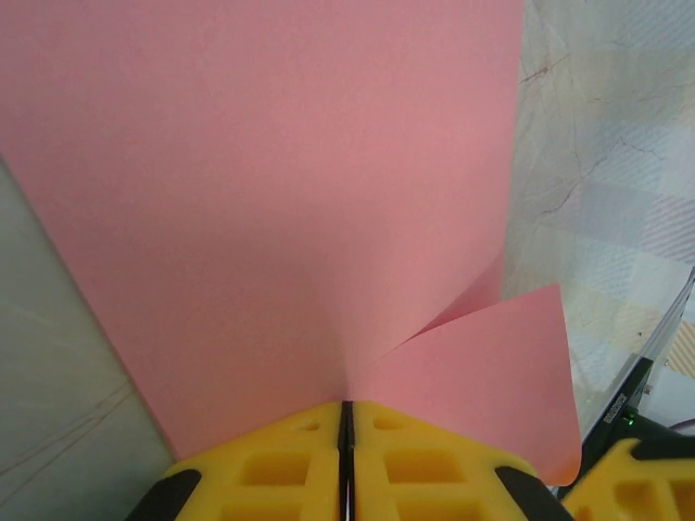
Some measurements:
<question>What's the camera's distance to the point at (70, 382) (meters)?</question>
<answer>0.052</answer>
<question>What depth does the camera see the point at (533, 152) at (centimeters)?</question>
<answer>11.8</answer>
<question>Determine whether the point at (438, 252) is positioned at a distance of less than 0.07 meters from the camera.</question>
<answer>no</answer>
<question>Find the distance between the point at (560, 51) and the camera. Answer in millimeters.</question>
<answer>111</answer>
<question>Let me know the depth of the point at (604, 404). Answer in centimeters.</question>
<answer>36.1</answer>
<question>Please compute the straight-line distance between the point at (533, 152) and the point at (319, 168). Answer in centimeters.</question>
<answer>7.8</answer>
